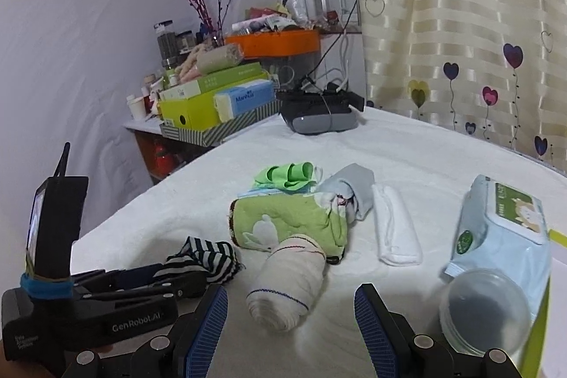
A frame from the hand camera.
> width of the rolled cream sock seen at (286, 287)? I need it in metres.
About 0.051 m
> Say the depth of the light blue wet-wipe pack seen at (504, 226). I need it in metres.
About 0.163 m
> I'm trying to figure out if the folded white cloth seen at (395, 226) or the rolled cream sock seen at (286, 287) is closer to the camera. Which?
The rolled cream sock
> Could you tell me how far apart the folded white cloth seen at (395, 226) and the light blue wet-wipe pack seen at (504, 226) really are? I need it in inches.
About 4.3 in
